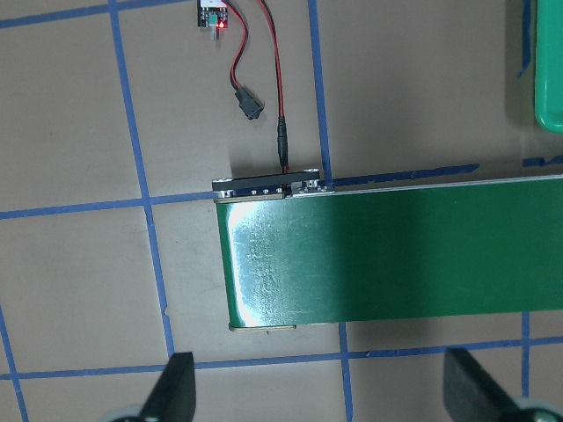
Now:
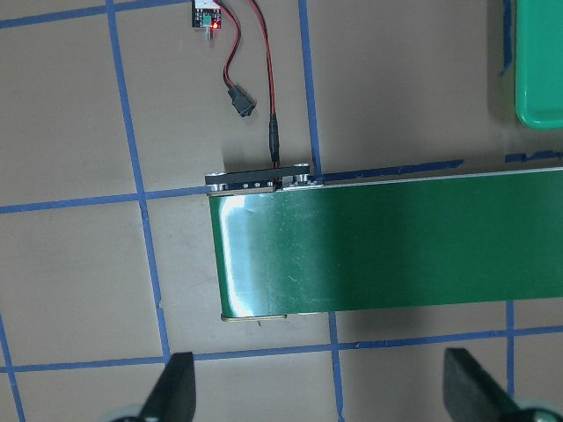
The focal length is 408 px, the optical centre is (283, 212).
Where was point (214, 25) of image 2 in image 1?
[220, 25]
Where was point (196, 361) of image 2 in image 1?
[202, 368]
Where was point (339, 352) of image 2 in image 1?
[350, 360]
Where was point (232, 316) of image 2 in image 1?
[240, 325]
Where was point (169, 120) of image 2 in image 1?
[174, 123]
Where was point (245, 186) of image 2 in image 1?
[254, 193]
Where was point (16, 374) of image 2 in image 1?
[20, 381]
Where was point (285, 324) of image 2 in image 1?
[294, 333]
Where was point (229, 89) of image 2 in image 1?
[236, 91]
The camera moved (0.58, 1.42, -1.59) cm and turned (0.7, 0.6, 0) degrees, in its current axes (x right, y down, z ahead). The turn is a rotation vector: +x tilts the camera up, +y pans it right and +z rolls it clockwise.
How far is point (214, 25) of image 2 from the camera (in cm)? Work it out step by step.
Match in image 1: (220, 25)
Lens distortion: small
Without the rotation = (220, 25) rotated by (-0.7, -0.6, 0) degrees = (216, 31)
Disparity in y = 31 - 25 = 6 px, too small to triangulate
Depth by eye ~ 50.3 cm
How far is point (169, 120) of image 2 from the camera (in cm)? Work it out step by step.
Match in image 1: (174, 123)
Lens distortion: small
Without the rotation = (174, 123) rotated by (-0.7, -0.6, 0) degrees = (170, 128)
Disparity in y = 128 - 120 = 8 px, too small to triangulate
Depth by eye ~ 53.1 cm
